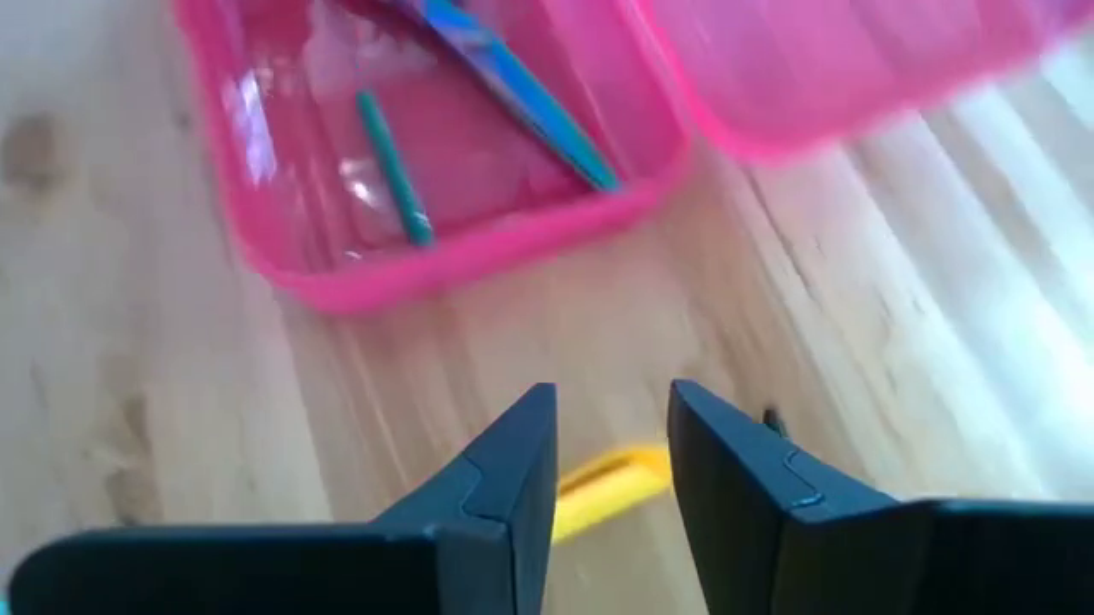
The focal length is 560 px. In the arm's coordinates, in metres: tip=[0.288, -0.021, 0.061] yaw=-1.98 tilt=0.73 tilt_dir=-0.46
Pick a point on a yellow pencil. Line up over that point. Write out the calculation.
Yellow pencil: at (602, 487)
Spot straight below the gripper: (579, 453)
Offset right in the picture ≈ 0.007 m
Offset up in the picture ≈ -0.011 m
Picture right, in the arm's axes = (cos(yaw), sin(yaw)) = (cos(-1.98), sin(-1.98)) = (-0.398, -0.917)
Picture up, in the arm's axes = (-sin(yaw), cos(yaw)) = (0.917, -0.398)
Move = offset right × picture right + offset up × picture up = 0.007 × (-0.398, -0.917) + (-0.011) × (0.917, -0.398) = (-0.013, -0.002) m
Goal = tip + move = (0.288, -0.021) + (-0.013, -0.002) = (0.275, -0.023) m
Distance to move = √((-0.013)² + (-0.002)²) = 0.013 m
Lined up already (within 0.02 m)? 0.013 < 0.02, so yes
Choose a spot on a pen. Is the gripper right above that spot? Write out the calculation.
Pen: at (392, 166)
Spot straight below the gripper: (579, 453)
Offset right in the picture ≈ -0.066 m
Offset up in the picture ≈ 0.098 m
Picture right, in the arm's axes = (cos(yaw), sin(yaw)) = (cos(-1.98), sin(-1.98)) = (-0.398, -0.917)
Picture up, in the arm's axes = (-sin(yaw), cos(yaw)) = (0.917, -0.398)
Move = offset right × picture right + offset up × picture up = -0.066 × (-0.398, -0.917) + 0.098 × (0.917, -0.398) = (0.116, 0.022) m
Goal = tip + move = (0.288, -0.021) + (0.116, 0.022) = (0.404, 0.001) m
Distance to move = √(0.116² + 0.022²) = 0.118 m
Lined up (within 0.02 m)? 0.118 ≥ 0.02, so no
